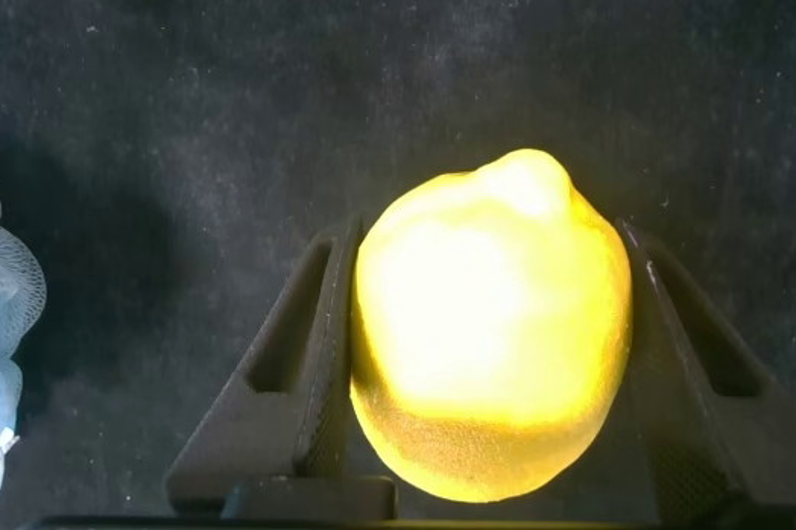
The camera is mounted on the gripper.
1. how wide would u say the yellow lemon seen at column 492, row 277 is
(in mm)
60 mm
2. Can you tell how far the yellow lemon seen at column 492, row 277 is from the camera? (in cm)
9.6 cm
